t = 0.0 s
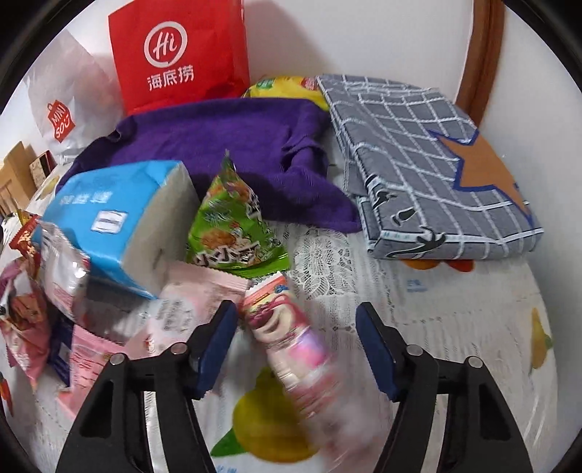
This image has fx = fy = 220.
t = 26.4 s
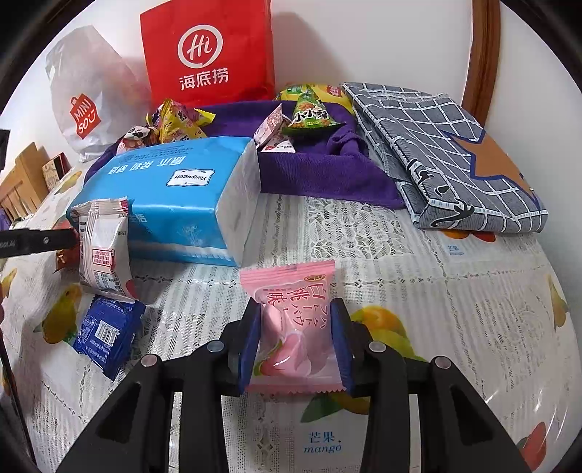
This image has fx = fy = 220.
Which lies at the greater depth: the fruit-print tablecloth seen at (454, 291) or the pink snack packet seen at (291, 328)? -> The fruit-print tablecloth.
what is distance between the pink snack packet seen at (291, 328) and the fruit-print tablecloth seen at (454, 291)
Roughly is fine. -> 120mm.
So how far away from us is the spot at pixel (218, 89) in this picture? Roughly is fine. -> 293mm.
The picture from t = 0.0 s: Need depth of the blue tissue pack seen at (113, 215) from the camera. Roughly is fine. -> 97mm.
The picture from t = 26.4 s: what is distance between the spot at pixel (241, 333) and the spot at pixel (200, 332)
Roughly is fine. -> 46mm.
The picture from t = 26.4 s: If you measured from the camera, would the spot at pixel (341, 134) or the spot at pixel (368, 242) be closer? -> The spot at pixel (368, 242).
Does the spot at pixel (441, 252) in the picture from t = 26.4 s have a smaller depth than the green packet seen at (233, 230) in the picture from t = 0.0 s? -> Nope.
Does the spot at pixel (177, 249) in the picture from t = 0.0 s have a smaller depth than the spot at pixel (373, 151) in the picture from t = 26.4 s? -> Yep.
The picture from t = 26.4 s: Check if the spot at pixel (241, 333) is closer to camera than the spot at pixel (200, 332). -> Yep.
